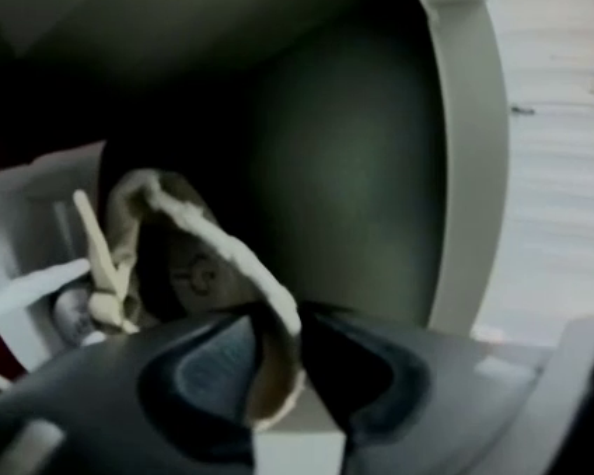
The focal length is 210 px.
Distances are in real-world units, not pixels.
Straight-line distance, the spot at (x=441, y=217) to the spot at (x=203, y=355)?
4.0 in
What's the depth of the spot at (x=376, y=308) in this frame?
5.0 in
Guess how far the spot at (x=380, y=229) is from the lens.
4.0 in
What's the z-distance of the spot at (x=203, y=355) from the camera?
2.5 in
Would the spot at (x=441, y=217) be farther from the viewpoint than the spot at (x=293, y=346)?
no
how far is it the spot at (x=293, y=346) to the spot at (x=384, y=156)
4.0 in
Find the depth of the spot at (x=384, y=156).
3.4 in
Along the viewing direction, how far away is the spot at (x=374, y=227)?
4.1 in
